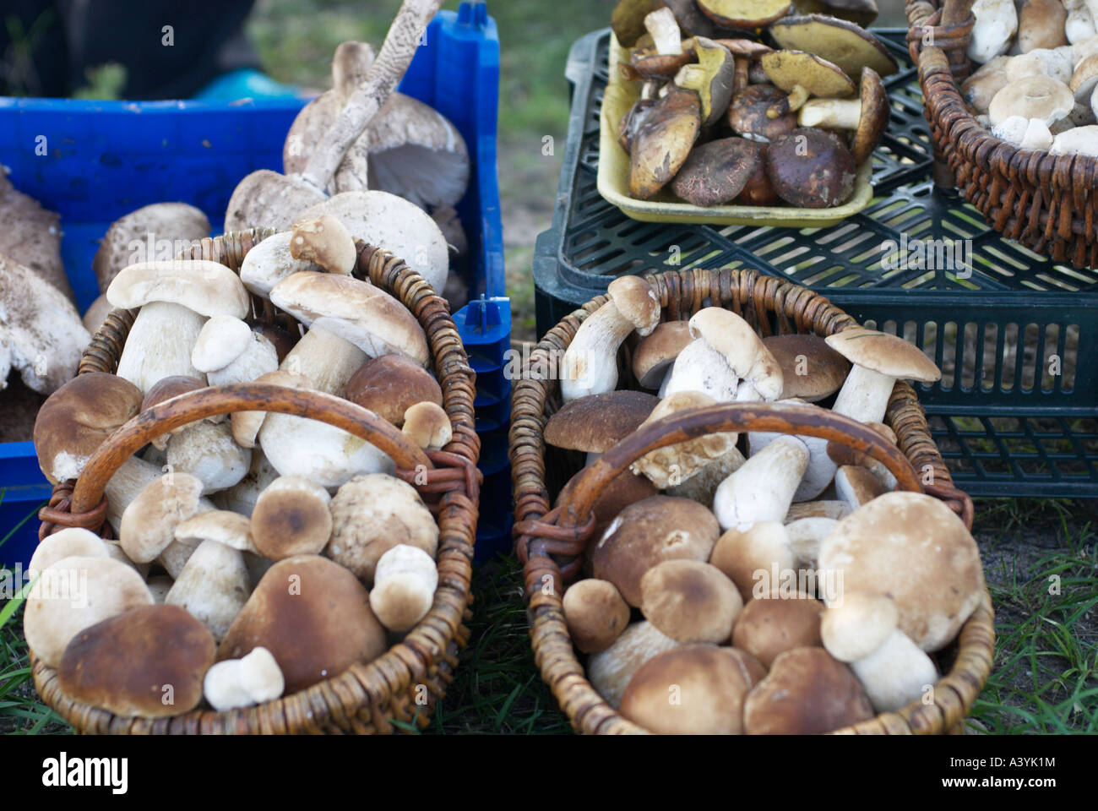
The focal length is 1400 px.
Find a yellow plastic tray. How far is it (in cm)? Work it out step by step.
Position in the image: (684, 210)
Opposite edges: (599, 142), (835, 223)
Apparent size = √((835 - 599)² + (223 - 142)²) = 250 px
Real size ≈ 23.4 cm
Distance = focal length · real size / apparent size = 1400 · 23.4 / 250 = 131.0 cm
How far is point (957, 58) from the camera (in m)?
1.313
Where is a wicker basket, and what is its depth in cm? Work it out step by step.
Position in the image: (439, 492)
Opposite edges: (268, 233), (307, 730)
Apparent size = √((307 - 268)² + (730 - 233)²) = 499 px
Real size ≈ 34.2 cm
Distance = focal length · real size / apparent size = 1400 · 34.2 / 499 = 96.0 cm
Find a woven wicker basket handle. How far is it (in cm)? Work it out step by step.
Position in the image: (729, 426)
Opposite edges: (581, 475), (894, 445)
Apparent size = √((894 - 581)² + (475 - 445)²) = 314 px
Real size ≈ 21.4 cm
Distance = focal length · real size / apparent size = 1400 · 21.4 / 314 = 95.4 cm
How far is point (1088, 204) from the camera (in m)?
1.139
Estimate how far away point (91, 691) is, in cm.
85.8
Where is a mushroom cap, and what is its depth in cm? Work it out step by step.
Position in the image: (307, 621)
Opposite edges: (233, 623), (380, 623)
Apparent size = 380 - 233 = 147 px
Real size ≈ 9.5 cm
Distance = focal length · real size / apparent size = 1400 · 9.5 / 147 = 90.5 cm
